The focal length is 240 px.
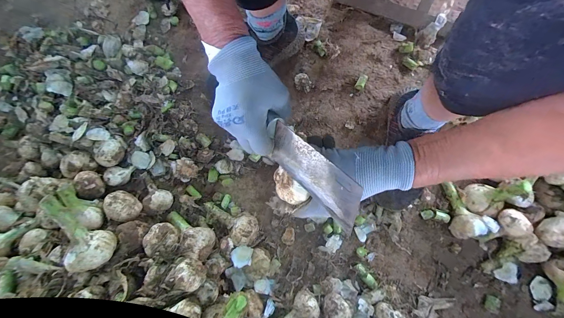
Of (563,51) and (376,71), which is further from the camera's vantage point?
(376,71)

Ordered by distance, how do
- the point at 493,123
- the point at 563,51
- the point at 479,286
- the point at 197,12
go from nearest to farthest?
the point at 563,51
the point at 493,123
the point at 197,12
the point at 479,286

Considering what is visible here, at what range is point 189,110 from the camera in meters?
0.50

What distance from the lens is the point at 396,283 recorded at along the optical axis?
44.6 centimetres

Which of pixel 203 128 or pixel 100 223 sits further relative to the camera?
pixel 203 128

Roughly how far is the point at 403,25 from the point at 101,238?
0.69 metres

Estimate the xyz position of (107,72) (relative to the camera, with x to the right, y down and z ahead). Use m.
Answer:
(-0.336, -0.166, 0.469)

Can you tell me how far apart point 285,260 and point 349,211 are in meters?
0.29

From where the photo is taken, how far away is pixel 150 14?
54.7 centimetres

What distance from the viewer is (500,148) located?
210 mm

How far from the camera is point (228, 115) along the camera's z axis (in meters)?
0.26

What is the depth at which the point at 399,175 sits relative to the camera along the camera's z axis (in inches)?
9.34

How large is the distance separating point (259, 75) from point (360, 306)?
0.40 meters

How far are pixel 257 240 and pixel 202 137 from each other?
0.736 feet

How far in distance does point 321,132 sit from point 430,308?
0.38 meters

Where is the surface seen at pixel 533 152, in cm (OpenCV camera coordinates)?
(21.1, -0.5, 20.4)

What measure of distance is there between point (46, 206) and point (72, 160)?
141 mm

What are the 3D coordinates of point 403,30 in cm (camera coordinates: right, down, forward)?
(27.2, -28.6, 54.4)

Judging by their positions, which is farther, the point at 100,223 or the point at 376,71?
the point at 376,71

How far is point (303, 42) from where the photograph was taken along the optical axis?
1.680ft

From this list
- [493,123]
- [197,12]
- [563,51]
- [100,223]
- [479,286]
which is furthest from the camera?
[479,286]

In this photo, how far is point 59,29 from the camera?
536 millimetres

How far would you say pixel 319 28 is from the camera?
53.1cm
